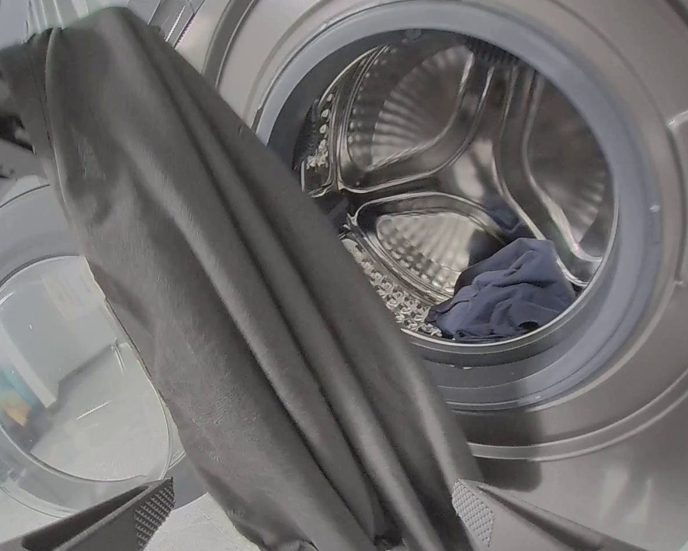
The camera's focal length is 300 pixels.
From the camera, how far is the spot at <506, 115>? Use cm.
approximately 36.8cm
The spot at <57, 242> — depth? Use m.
approximately 0.231m
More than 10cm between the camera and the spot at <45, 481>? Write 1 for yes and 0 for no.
1
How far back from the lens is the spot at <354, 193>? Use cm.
approximately 57.1cm
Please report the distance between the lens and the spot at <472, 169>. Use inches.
approximately 16.6in
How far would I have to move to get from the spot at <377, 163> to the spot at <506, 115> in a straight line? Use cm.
approximately 22.5cm
